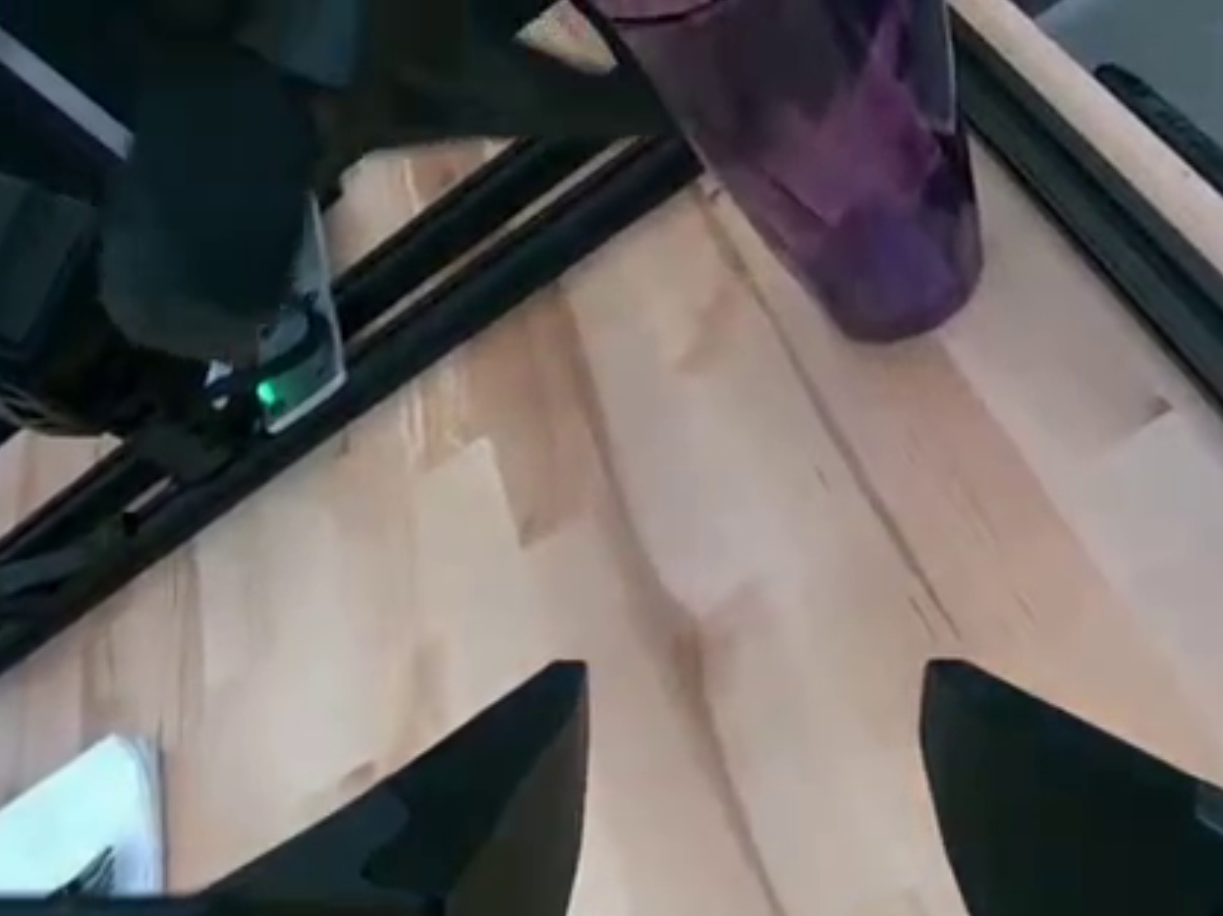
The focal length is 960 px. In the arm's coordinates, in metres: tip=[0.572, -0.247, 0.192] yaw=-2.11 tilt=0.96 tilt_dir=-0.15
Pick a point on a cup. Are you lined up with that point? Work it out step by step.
Cup: at (850, 145)
Spot straight below the gripper: (1032, 897)
Offset right in the image ≈ 0.003 m
Offset up in the image ≈ 0.176 m
Image right, in the arm's axes = (cos(yaw), sin(yaw)) = (cos(-2.11), sin(-2.11)) = (-0.513, -0.858)
Image up, in the arm's axes = (-sin(yaw), cos(yaw)) = (0.858, -0.513)
Move = offset right × image right + offset up × image up = 0.003 × (-0.513, -0.858) + 0.176 × (0.858, -0.513) = (0.149, -0.093) m
New position = tip + move = (0.572, -0.247) + (0.149, -0.093) = (0.721, -0.340) m
Distance to move = √(0.149² + (-0.093)²) = 0.176 m
Lined up (within 0.02 m)? 0.176 ≥ 0.02, so no
